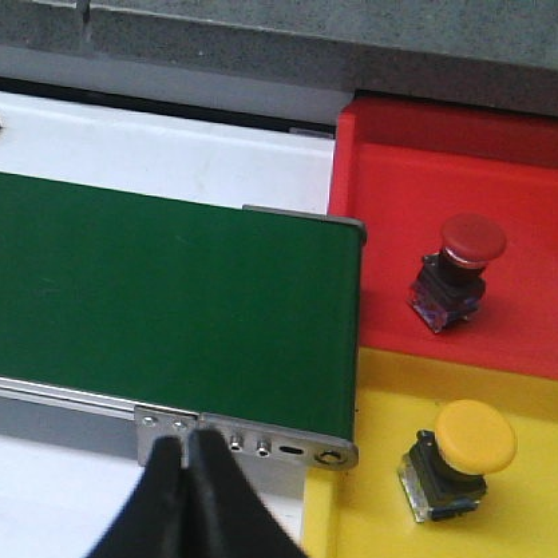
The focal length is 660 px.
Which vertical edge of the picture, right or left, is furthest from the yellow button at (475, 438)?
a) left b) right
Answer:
a) left
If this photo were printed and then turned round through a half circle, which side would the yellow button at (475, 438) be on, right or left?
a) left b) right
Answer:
a) left
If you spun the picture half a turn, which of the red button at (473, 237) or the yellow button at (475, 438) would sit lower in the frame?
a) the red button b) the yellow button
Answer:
a) the red button
